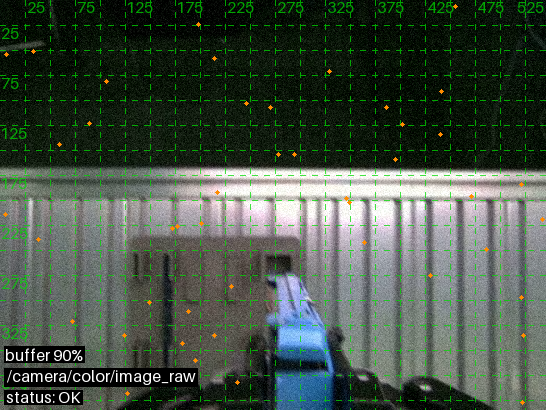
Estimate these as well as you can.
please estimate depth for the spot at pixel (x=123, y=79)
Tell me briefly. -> Estimated at 124.2 cm.
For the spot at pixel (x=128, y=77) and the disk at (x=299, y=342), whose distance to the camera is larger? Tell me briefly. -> The spot at pixel (x=128, y=77), it's more distant.
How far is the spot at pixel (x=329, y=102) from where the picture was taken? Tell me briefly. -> It's about 124.6 cm away.
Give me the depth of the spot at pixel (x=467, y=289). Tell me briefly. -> The depth is 42.0 cm.
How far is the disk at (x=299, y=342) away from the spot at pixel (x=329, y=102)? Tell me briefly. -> 122.4 cm
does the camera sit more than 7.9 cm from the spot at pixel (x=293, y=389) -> yes
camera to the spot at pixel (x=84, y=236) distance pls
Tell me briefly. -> Looks like 41.6 cm.
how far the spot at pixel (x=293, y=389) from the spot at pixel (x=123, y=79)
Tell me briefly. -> 137.1 cm
